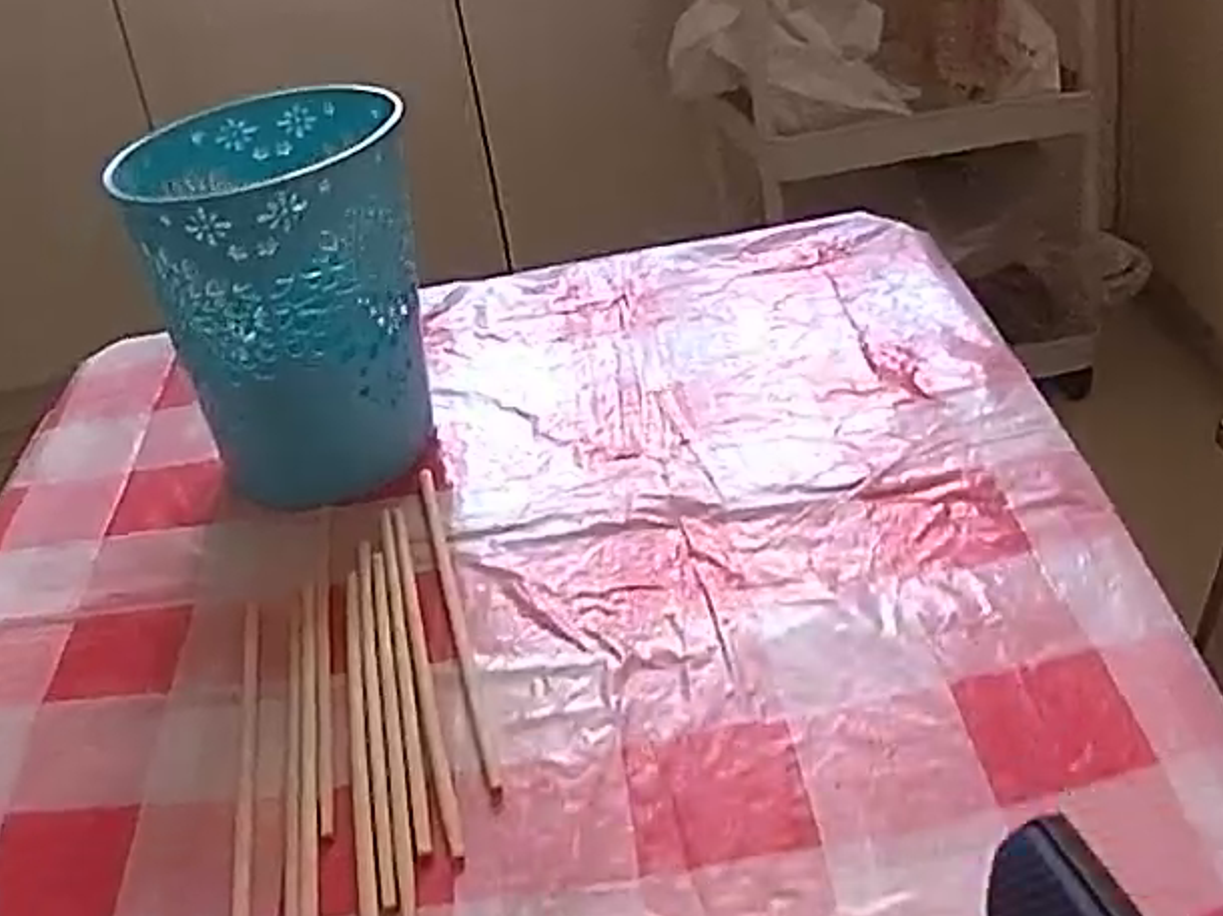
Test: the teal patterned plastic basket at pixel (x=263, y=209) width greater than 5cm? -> Yes
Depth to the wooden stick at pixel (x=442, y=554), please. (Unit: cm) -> The depth is 49.4cm.
